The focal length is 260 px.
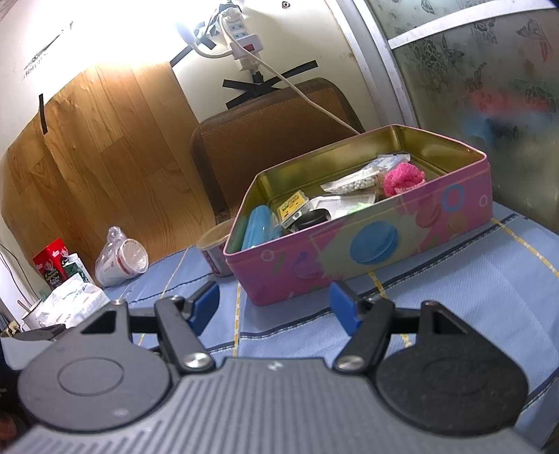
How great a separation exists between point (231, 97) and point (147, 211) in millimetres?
352

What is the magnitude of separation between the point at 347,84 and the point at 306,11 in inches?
8.68

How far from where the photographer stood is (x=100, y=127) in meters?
0.521

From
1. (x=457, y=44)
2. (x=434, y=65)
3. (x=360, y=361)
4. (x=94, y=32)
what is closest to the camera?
(x=360, y=361)

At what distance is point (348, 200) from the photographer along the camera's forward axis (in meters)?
0.357

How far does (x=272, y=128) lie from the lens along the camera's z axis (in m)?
0.538

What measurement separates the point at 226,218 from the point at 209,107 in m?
0.265

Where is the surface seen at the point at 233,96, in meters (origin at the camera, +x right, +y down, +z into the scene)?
(-0.089, -0.288, 0.547)

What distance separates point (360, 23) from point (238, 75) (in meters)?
0.325

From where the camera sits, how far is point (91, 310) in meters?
0.402

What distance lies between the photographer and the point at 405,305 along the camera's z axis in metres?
0.190

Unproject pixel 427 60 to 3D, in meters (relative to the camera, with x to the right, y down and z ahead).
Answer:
(0.300, -0.311, 0.365)

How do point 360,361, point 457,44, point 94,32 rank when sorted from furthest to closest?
point 94,32 → point 457,44 → point 360,361

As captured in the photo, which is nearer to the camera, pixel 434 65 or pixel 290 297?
pixel 290 297

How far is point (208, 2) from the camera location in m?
0.451

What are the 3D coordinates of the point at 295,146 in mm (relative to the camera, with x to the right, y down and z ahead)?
(50, -161, 546)

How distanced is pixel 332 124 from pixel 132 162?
0.486m

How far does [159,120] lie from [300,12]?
43.7cm

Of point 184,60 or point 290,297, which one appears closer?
point 290,297

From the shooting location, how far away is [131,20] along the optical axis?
0.437 meters

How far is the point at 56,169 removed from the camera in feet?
1.758

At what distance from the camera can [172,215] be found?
2.051 feet

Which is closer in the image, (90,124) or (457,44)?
(457,44)
